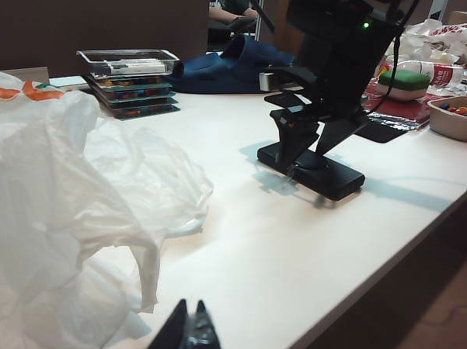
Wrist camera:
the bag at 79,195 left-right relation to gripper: left
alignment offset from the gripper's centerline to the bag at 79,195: left: 75 mm, down: 31 mm
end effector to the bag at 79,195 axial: 106 mm
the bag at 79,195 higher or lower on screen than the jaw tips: higher
